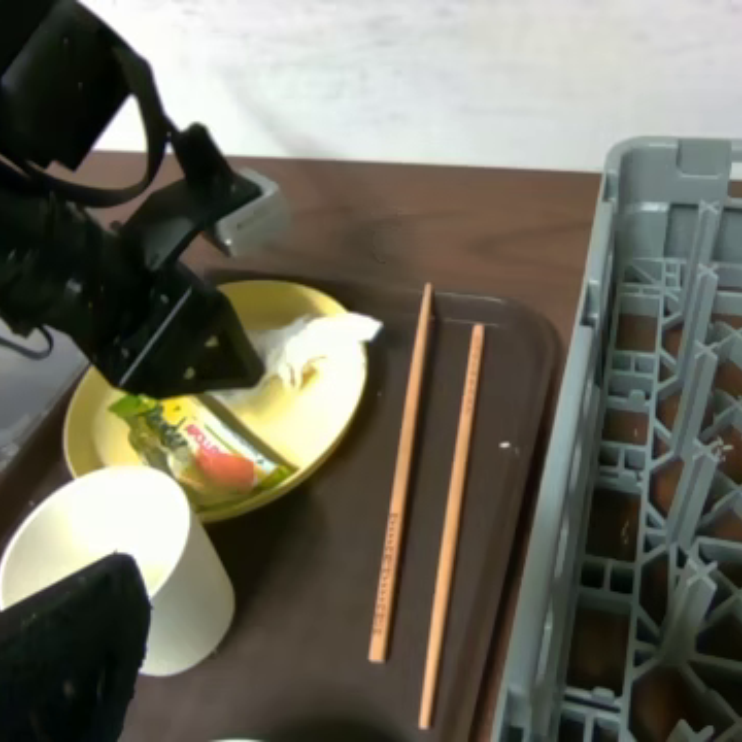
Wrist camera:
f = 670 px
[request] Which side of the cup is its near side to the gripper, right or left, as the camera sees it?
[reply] right
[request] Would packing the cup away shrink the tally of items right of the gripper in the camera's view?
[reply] no
